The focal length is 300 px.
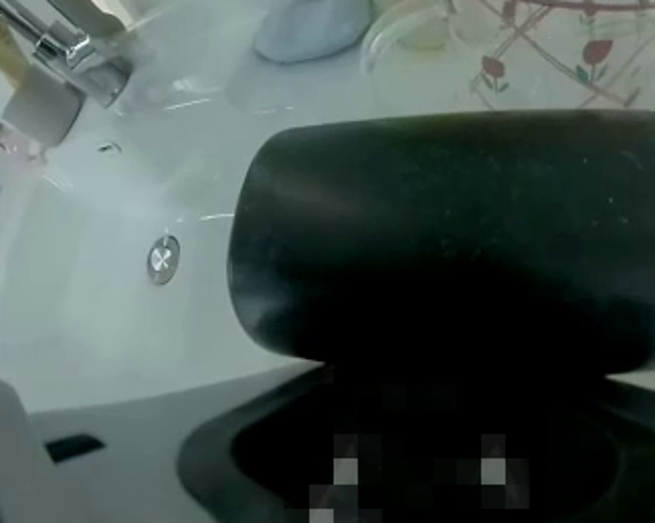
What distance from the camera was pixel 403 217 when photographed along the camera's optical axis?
0.060 metres

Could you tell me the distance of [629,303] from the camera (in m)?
0.044

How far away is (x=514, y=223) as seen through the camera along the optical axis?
0.169ft

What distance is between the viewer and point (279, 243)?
0.239ft

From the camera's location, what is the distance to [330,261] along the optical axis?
0.067 meters

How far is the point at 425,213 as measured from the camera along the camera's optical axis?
5.8cm

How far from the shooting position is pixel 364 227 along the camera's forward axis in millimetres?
64

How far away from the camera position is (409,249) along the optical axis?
0.060 m

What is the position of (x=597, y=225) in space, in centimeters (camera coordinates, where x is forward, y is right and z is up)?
(4.4, 5.2, 0.5)

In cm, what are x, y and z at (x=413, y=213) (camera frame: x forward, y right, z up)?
(5.9, 1.7, 1.0)

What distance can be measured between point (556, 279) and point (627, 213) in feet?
0.069

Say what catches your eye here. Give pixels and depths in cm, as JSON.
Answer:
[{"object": "hair dryer", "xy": [482, 231], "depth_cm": 5.4}]
